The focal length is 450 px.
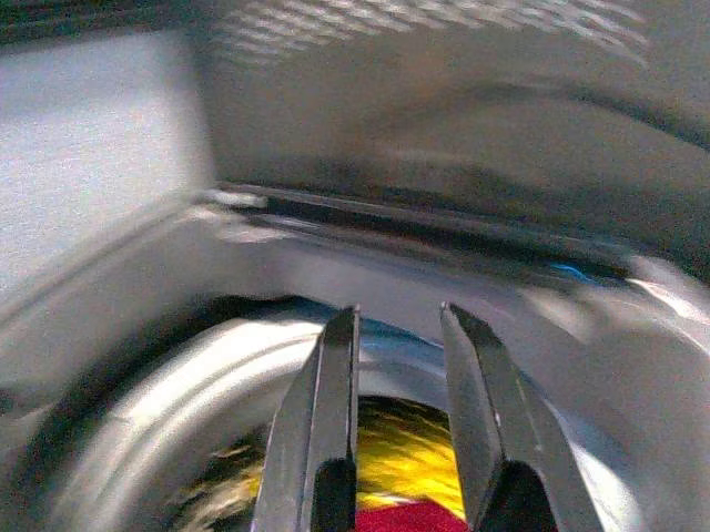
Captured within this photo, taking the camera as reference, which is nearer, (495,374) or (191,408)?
(495,374)

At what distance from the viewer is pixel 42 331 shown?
335mm

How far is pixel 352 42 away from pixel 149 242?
0.789 ft

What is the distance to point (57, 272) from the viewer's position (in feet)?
1.13

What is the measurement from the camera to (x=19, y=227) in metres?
0.48

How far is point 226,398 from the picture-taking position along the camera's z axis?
0.44 meters

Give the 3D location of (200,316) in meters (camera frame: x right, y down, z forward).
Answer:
(-0.148, 0.054, 0.430)

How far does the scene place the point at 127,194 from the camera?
550 millimetres

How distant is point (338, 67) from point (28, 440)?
0.34 m

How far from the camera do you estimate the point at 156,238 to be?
0.39 m

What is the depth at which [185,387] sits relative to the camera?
42.2cm

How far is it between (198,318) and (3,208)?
0.791ft

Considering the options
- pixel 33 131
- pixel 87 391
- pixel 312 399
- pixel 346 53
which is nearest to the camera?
pixel 312 399

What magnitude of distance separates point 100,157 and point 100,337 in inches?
9.89

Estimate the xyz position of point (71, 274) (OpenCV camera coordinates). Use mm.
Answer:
(-222, 11, 351)

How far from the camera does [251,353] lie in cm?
43.8

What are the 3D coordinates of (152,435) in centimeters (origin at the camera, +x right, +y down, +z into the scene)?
(-17.9, 15.4, 39.4)

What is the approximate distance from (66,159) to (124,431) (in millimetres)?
309

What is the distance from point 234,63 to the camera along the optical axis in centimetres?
32.4

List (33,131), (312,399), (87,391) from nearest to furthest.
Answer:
(312,399) → (87,391) → (33,131)

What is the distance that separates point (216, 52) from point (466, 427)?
13.06 inches

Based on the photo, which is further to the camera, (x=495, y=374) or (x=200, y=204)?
(x=200, y=204)

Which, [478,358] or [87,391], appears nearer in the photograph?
[478,358]
